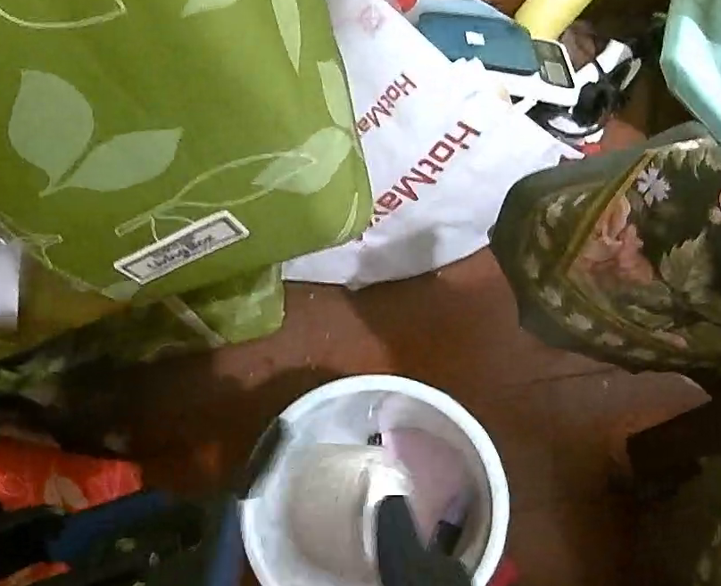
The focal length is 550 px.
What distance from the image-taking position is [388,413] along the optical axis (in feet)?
1.47

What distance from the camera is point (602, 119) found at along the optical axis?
1.978ft

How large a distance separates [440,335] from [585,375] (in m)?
0.16

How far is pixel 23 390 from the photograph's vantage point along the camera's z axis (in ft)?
2.06

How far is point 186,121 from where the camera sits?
169mm

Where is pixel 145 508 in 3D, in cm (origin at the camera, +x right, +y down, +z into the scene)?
(-7.6, 7.6, 17.5)

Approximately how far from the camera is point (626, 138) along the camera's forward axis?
1.978 ft

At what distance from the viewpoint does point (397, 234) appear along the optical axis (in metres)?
0.54

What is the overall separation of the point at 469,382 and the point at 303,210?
37.1cm

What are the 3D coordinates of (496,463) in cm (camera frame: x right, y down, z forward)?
(9.0, 10.7, 33.7)

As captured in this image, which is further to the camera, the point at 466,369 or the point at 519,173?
the point at 466,369

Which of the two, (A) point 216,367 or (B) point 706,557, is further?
(A) point 216,367

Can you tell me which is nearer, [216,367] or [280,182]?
[280,182]

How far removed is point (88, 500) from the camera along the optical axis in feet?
1.53

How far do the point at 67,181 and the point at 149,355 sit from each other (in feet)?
1.49

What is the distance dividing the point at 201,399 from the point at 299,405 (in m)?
0.27

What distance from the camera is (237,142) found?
0.18 m

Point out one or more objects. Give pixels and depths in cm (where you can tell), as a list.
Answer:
- white HotMart bag [423,162]: 46.5 cm
- pale crumpled wad [329,502]
